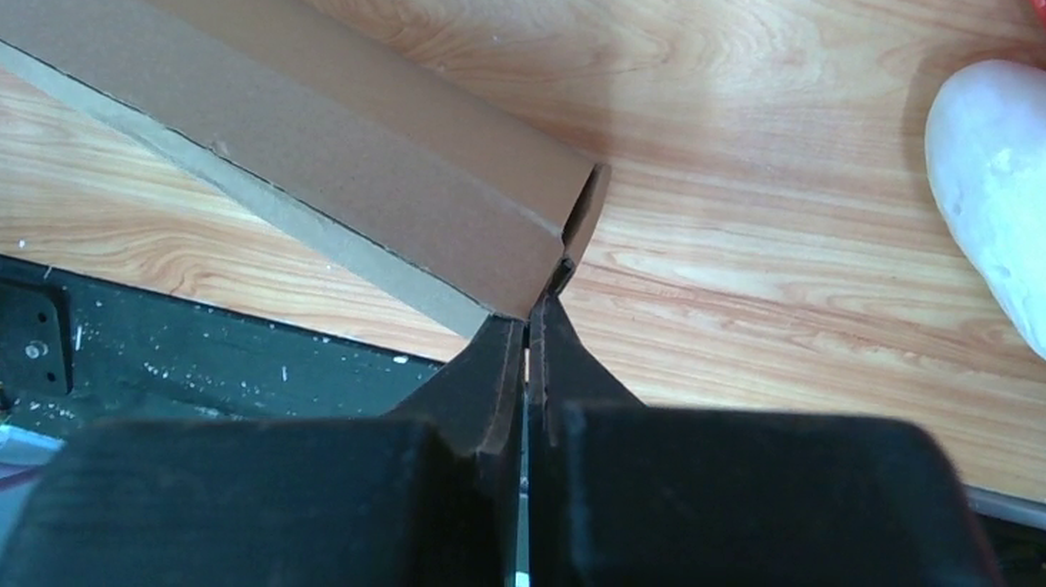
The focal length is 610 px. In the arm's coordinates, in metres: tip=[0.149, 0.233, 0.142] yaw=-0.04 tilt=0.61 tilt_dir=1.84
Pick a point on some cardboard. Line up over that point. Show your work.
Cardboard: pixel (373, 159)
Going straight down, the gripper lands at: (578, 195)
Error right in the image ≈ -0.029 m
Error up in the image ≈ 0.038 m
Image right, in the arm's axes = (cos(yaw), sin(yaw)) = (cos(-0.04), sin(-0.04)) = (0.999, -0.040)
Image up, in the arm's axes = (-sin(yaw), cos(yaw)) = (0.040, 0.999)
Move = error right × image right + error up × image up = -0.029 × (0.999, -0.040) + 0.038 × (0.040, 0.999) = (-0.027, 0.039) m
New position = tip + move = (0.149, 0.233) + (-0.027, 0.039) = (0.122, 0.272) m
Length of the move = √((-0.027)² + 0.039²) = 0.047 m
Lined up already (within 0.02 m)? 0.047 ≥ 0.02, so no
